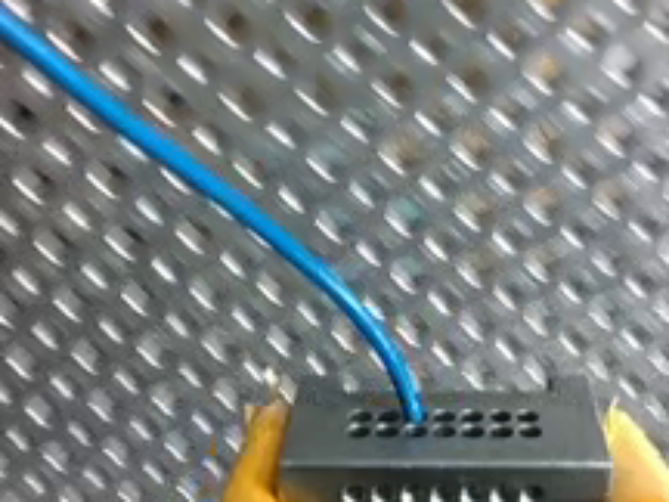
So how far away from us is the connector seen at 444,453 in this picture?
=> 11.4 cm
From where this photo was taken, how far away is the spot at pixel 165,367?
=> 30.0 cm
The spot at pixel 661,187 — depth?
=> 26.1 cm
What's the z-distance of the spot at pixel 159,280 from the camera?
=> 28.4 cm
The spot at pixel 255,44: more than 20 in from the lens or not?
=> no
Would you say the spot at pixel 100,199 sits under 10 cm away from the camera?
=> no
